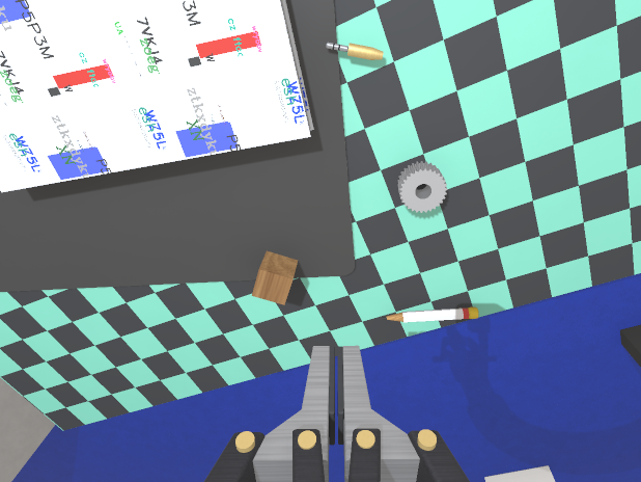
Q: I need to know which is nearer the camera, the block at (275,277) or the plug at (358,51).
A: The plug.
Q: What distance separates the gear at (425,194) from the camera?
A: Roughly 10.7 in.
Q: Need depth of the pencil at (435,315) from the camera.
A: Roughly 13.0 in.
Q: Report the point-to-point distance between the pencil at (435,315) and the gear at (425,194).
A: Roughly 4.6 in.
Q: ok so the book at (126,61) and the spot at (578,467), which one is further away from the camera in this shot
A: The spot at (578,467).
